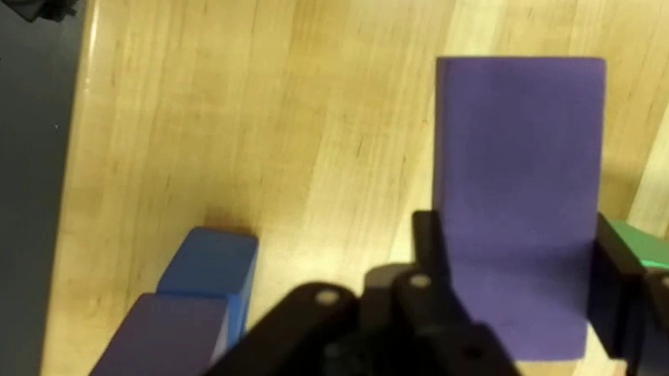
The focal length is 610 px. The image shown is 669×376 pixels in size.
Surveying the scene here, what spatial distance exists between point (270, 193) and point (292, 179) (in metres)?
0.015

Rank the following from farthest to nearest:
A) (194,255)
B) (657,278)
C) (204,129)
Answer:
1. (204,129)
2. (194,255)
3. (657,278)

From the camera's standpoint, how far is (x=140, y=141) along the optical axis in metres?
0.331

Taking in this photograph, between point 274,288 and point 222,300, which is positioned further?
point 274,288

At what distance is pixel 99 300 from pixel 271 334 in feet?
0.906

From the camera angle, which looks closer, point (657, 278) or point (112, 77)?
point (657, 278)

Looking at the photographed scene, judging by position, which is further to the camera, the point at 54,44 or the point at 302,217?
the point at 54,44

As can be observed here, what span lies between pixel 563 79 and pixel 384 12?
0.189m

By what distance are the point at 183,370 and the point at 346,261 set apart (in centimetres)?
15.2

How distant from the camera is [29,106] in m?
1.310

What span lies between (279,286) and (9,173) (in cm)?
117.7

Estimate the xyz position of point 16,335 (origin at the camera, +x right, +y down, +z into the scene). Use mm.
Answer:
(-696, 327, 1434)

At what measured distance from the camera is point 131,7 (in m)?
0.314

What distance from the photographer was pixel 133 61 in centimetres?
32.1

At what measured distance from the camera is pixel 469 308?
15.2 cm

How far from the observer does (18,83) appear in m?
1.298

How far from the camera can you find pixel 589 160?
143mm

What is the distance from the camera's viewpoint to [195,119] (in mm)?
328

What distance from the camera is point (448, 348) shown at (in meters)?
0.095

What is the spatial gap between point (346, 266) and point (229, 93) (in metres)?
0.116

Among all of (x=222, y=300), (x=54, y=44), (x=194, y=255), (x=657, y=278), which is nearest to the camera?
(x=657, y=278)

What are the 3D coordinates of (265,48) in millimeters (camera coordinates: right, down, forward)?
(-35, -72, 319)

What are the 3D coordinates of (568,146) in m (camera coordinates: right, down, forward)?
(0.057, -0.010, 0.142)
